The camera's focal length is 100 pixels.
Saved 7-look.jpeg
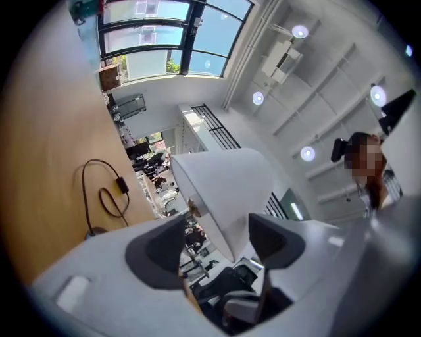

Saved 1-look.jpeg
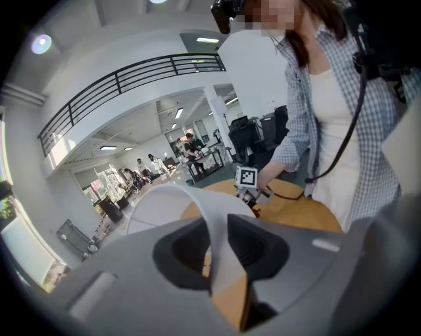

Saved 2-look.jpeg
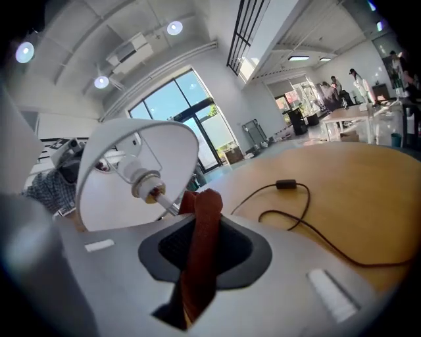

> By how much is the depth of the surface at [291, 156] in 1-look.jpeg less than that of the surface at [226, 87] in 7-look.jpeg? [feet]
11.5 feet
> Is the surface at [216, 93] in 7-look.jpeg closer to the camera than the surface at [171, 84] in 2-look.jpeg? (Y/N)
N
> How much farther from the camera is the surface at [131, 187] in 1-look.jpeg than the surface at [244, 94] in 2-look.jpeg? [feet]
4.2 feet
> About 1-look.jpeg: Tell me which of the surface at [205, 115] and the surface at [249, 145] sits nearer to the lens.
The surface at [249, 145]
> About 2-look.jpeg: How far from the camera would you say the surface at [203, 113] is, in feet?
Approximately 11.7 feet
